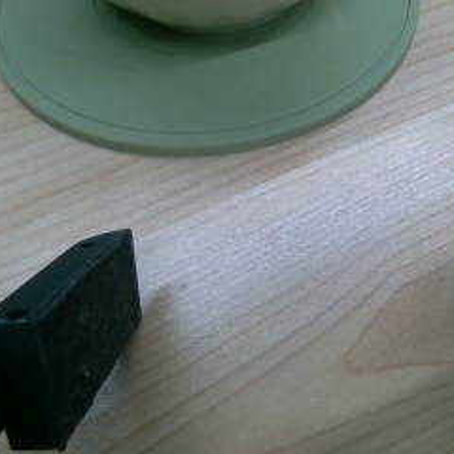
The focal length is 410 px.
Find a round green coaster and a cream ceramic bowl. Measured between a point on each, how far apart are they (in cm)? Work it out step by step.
Round green coaster: pixel (148, 89), depth: about 13.0 cm
Cream ceramic bowl: pixel (207, 21), depth: about 12.5 cm
Offset in the image plane: about 2.7 cm
Depth offset = 13.0 - 12.5 = 0.5 cm
Total distance = sqrt(offset in the image plane^2 + depth offset^2) = sqrt(2.7^2 + 0.5^2) = 2.7 cm
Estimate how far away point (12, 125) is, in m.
0.129
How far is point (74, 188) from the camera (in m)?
0.118
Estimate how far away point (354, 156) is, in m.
0.122
